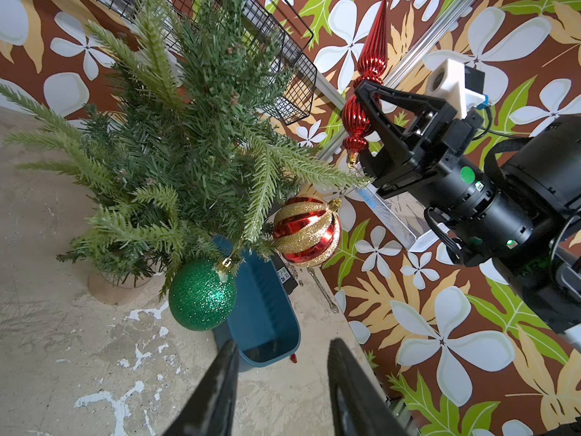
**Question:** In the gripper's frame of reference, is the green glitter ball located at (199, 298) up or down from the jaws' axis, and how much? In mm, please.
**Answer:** The up/down offset of the green glitter ball located at (199, 298) from the tool axis, in the gripper's frame, is 54 millimetres down.

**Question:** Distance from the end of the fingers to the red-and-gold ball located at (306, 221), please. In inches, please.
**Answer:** The fingertips are 6.1 inches from the red-and-gold ball located at (306, 221).

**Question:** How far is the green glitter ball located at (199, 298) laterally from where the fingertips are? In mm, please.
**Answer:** About 67 millimetres to the left, I think.

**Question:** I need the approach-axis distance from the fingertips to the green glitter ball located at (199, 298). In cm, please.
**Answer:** 8.2 centimetres ahead.

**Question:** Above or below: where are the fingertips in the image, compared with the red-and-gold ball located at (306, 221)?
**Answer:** In the image, the fingertips are below the red-and-gold ball located at (306, 221).

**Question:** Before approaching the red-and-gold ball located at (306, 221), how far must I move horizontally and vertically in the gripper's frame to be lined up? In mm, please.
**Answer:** The sideways and vertical offset from the gripper's axis to the red-and-gold ball located at (306, 221) is 22 millimetres to the right and 26 millimetres down.

